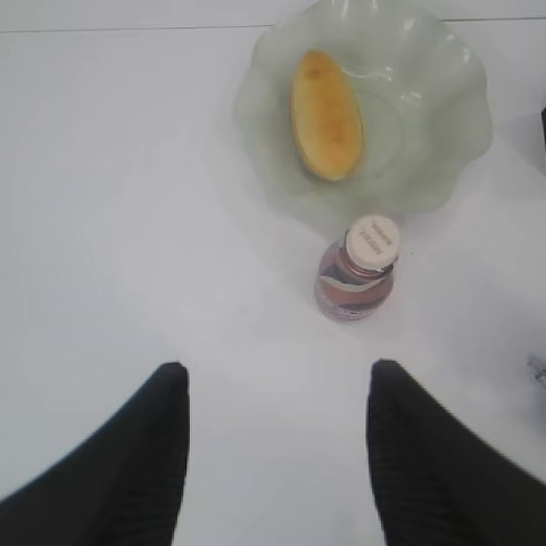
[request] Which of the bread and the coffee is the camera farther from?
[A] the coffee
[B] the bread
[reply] [B] the bread
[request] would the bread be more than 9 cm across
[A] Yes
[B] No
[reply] [B] No
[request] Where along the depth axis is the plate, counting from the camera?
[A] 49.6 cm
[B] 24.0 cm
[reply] [A] 49.6 cm
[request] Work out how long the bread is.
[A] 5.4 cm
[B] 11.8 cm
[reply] [B] 11.8 cm
